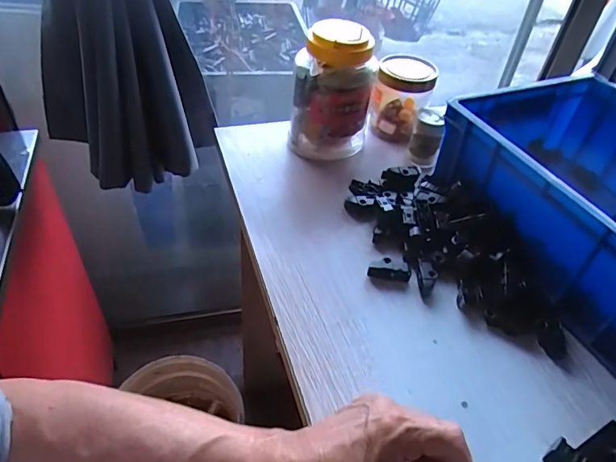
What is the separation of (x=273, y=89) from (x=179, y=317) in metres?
0.671

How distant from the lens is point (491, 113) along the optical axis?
592mm

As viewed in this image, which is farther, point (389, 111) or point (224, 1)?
point (224, 1)

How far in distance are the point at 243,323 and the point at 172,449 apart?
99.6 cm

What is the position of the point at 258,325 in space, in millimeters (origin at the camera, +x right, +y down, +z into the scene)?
(-139, 266, 1283)

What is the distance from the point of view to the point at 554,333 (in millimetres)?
465

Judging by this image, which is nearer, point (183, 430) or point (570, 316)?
point (183, 430)

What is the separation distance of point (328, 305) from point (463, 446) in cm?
20.4

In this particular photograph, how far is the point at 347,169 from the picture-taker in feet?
2.173

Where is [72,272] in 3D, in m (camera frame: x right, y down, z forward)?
(-0.557, 0.098, 1.080)

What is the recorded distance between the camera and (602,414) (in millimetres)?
410

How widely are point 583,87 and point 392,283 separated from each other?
1.354ft

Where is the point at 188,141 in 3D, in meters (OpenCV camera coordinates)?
(-0.178, -0.132, 0.680)

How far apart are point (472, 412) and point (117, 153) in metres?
0.586

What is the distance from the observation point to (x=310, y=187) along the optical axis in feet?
2.046

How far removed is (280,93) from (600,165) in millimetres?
754

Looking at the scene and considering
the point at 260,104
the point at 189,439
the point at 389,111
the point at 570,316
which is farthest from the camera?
the point at 260,104

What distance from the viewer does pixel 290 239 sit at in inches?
22.01

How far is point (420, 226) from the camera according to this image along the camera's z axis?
532mm

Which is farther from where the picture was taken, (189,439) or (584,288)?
(584,288)

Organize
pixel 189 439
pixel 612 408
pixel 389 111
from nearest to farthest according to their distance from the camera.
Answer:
pixel 189 439
pixel 612 408
pixel 389 111

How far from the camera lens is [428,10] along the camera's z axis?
5.982ft

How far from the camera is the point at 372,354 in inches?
17.43
